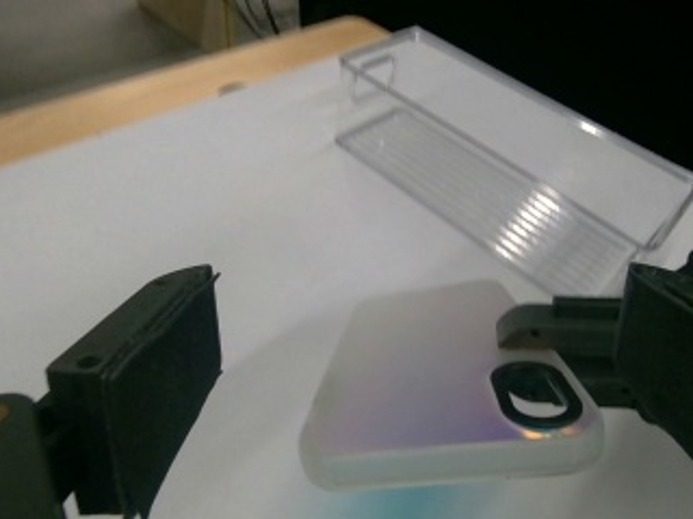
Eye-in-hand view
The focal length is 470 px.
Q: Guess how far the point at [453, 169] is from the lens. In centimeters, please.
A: ~39.8 cm.
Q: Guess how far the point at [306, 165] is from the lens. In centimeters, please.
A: ~38.2 cm.
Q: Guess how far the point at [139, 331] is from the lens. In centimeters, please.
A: ~7.2 cm.
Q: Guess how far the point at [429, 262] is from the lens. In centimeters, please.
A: ~32.7 cm.
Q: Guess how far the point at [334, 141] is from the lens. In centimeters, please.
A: ~40.8 cm.
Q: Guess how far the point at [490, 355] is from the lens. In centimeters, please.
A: ~15.9 cm.
